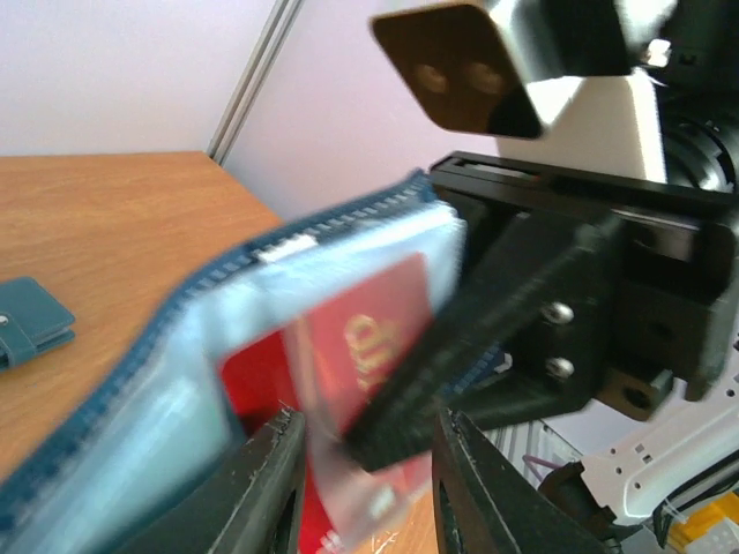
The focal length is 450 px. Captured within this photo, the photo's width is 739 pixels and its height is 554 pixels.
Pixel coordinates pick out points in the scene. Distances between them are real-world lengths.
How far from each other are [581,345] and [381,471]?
65 mm

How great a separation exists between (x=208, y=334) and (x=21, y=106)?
0.628 meters

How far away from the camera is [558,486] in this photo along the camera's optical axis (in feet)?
1.534

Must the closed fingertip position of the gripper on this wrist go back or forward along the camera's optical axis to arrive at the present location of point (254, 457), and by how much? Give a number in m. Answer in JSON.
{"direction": "back", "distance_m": 0.026}

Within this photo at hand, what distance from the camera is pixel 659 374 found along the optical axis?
0.126m

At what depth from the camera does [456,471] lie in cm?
7.3

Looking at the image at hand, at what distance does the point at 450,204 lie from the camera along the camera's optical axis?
14.1 centimetres

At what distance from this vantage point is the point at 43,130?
1.885 ft

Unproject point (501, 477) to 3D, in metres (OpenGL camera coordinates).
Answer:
(0.019, -0.029, -0.063)

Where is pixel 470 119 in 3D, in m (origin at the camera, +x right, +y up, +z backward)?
(0.028, 0.041, -0.121)

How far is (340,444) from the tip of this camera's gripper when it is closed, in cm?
2.0

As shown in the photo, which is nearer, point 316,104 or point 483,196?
point 483,196

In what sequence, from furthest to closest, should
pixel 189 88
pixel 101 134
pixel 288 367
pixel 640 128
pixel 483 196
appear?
pixel 189 88 > pixel 101 134 > pixel 483 196 > pixel 640 128 > pixel 288 367

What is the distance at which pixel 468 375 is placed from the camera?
12.5 centimetres

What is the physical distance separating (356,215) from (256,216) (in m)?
0.712

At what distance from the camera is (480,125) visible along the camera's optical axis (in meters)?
0.121

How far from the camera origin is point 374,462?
0.368 ft

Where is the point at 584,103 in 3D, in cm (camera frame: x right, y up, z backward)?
(5.8, 4.5, -12.0)

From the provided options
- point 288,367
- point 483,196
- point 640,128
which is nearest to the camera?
point 288,367

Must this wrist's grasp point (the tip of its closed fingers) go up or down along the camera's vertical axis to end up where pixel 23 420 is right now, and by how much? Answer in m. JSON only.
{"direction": "down", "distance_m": 0.080}

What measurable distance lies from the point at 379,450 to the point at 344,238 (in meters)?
0.055

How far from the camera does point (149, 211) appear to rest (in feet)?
2.057

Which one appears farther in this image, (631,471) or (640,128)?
(631,471)

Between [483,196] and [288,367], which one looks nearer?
[288,367]

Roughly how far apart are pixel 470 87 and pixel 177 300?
83 mm

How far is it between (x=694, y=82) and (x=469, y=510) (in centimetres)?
16.0

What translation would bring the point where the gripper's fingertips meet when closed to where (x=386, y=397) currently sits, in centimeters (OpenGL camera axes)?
(0.4, 0.3, -1.6)
